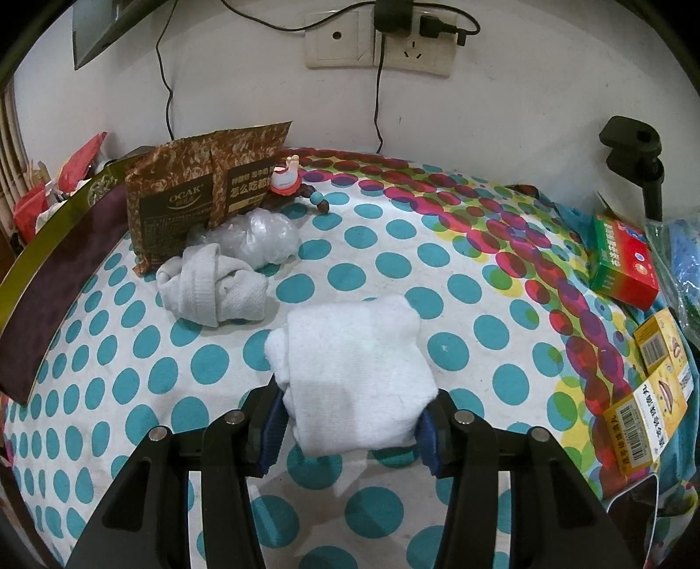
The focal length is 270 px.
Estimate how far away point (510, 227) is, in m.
0.216
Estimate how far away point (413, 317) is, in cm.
10.3
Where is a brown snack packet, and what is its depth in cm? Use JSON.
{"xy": [188, 182], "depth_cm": 12.0}
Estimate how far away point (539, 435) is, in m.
0.060
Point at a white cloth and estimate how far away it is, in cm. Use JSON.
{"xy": [355, 376], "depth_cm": 9.1}
